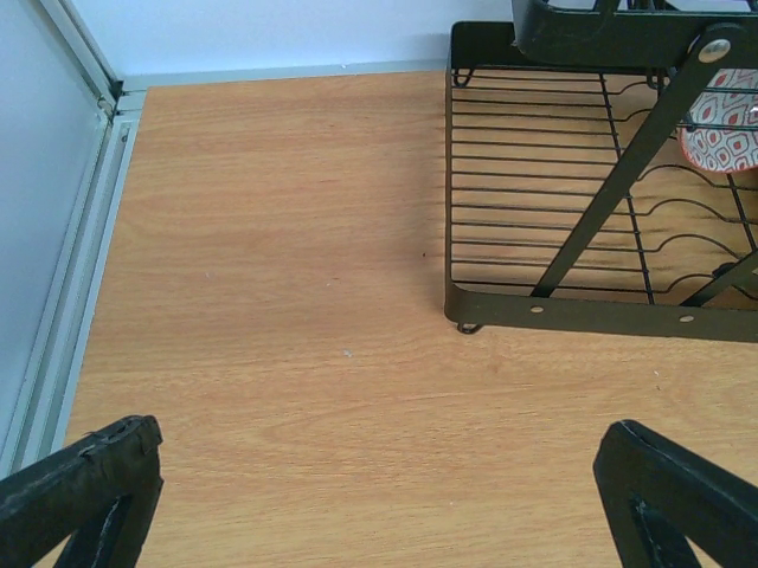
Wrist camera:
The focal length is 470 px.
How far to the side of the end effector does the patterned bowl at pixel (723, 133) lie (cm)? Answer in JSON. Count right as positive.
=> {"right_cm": 25.0}
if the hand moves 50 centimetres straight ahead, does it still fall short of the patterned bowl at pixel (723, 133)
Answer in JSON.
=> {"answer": false}
